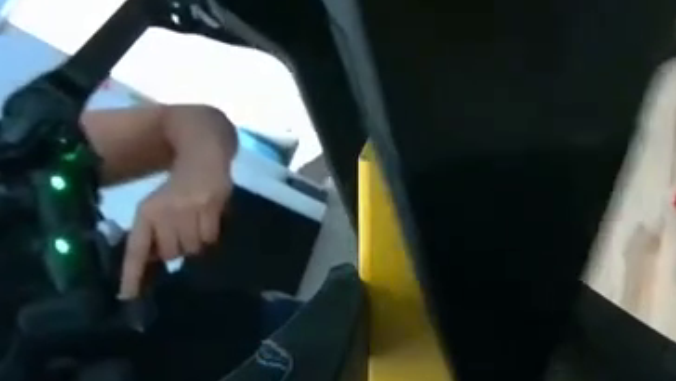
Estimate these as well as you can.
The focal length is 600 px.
When you look at this photo, can you tell me which of the two, point (494, 324) or point (350, 274), is positioned farther away from the camera that took it?
Point (350, 274)
camera-to-point (660, 298) minus camera-to-point (489, 95)?
Around 0.402 m
Between point (494, 324) and point (660, 298), what's the distance?
Around 0.464 m
How far off is point (452, 246) from whoever took this picture?
Around 0.066 m
